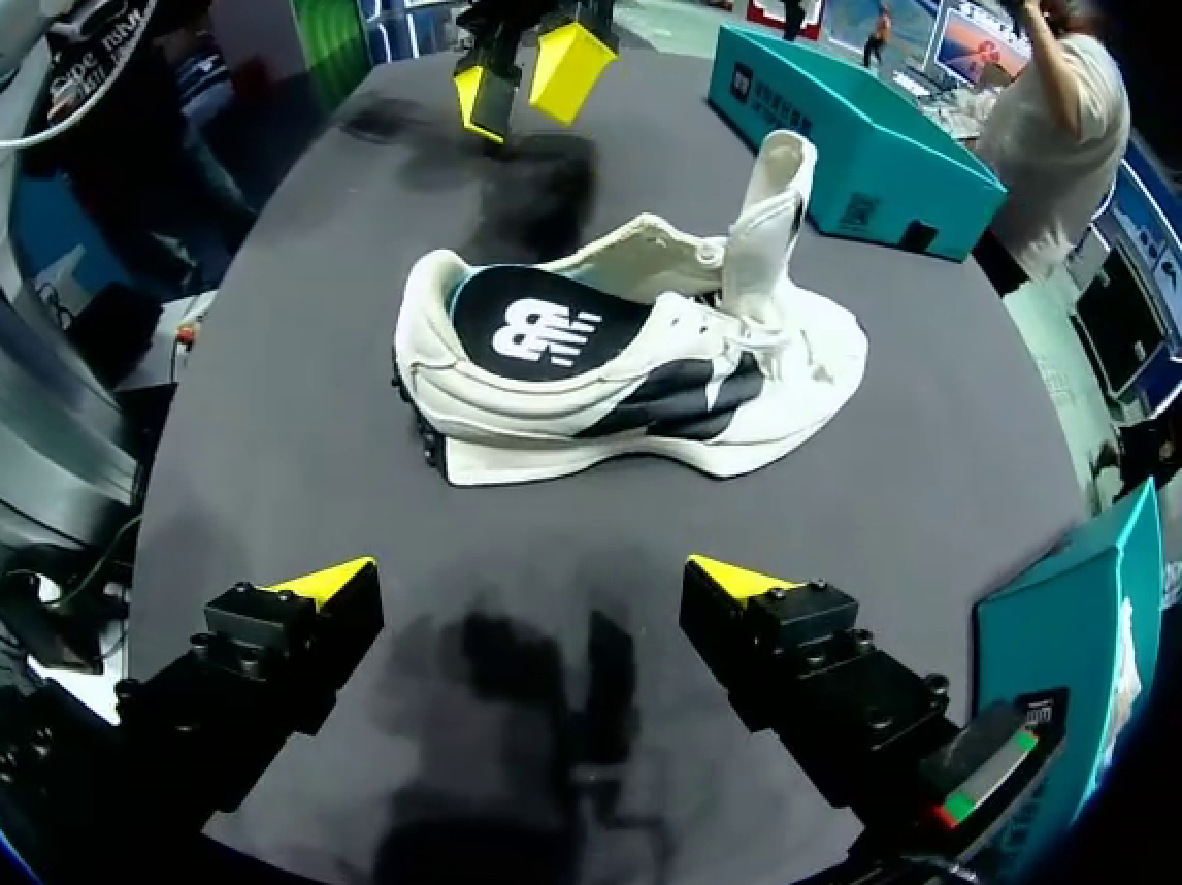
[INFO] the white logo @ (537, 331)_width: 3.8 cm
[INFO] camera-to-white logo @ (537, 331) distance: 20.3 cm
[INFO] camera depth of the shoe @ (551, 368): 19.8 cm
